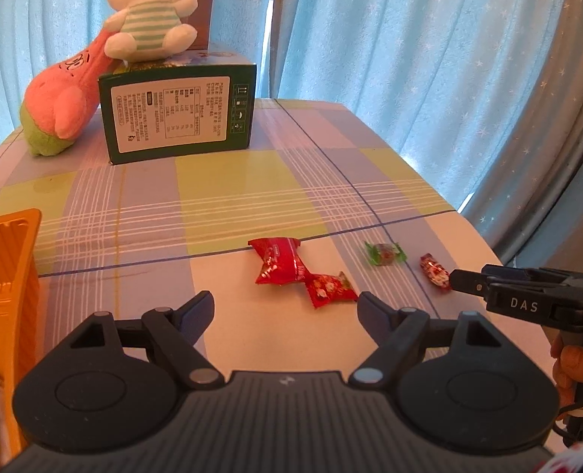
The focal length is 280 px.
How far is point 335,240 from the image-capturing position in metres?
0.30

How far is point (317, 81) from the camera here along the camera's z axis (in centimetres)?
63.9

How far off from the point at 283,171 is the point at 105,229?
23.5cm

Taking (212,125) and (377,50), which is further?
(377,50)

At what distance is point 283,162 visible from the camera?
0.39 metres

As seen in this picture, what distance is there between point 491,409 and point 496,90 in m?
0.92

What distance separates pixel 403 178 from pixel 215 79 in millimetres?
317

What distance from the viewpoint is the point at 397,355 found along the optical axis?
0.224 feet

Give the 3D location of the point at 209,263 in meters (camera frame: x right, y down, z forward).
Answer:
(-0.076, 0.025, 0.252)

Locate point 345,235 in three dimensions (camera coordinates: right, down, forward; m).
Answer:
(0.059, -0.001, 0.307)

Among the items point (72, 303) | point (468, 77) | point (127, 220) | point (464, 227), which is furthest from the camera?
point (468, 77)

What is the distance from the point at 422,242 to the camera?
324mm

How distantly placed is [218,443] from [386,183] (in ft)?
1.34

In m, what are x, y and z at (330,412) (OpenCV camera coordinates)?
(0.008, 0.036, 0.049)

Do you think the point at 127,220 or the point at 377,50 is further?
the point at 377,50

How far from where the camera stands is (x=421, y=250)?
0.31 m

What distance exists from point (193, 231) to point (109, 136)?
7.35 inches

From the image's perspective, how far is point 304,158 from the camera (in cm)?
40.3

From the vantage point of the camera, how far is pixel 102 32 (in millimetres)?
279

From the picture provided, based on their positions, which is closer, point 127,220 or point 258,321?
point 258,321

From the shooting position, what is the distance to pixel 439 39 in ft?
1.64

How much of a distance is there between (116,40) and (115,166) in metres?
0.17

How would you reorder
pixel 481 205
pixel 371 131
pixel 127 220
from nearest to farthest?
pixel 127 220 → pixel 371 131 → pixel 481 205
